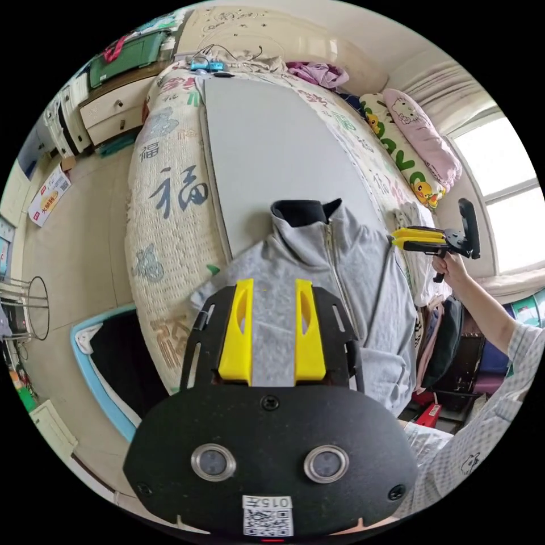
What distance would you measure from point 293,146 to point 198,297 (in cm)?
38.8

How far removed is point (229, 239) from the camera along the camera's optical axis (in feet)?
0.74

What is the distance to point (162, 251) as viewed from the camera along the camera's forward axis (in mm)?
202

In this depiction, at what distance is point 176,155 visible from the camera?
216 millimetres

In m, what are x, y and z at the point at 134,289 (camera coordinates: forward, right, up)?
(0.191, -0.217, -0.019)

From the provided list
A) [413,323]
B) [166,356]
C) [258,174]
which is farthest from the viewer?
[413,323]

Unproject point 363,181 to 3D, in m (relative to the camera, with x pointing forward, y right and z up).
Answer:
(0.390, 0.275, 0.295)

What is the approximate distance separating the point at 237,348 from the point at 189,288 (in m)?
0.17

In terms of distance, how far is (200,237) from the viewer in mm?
220

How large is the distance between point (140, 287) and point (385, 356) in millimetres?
479

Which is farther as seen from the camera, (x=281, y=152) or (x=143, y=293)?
(x=281, y=152)

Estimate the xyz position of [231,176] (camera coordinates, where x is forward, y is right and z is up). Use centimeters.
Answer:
(23.9, -7.3, 17.5)

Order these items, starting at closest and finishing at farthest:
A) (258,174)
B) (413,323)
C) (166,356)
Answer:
(166,356) < (258,174) < (413,323)

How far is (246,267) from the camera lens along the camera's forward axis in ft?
0.73

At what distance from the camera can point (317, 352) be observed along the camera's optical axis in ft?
0.22

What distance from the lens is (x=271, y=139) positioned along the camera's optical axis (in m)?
0.29

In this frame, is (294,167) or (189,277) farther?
(294,167)

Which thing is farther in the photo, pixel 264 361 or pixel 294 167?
pixel 294 167

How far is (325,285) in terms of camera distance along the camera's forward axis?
0.26m

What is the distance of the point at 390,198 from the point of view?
45.3cm

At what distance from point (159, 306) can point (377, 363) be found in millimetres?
405

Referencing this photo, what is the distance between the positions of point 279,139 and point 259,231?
10.37 inches

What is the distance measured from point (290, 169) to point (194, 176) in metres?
0.19
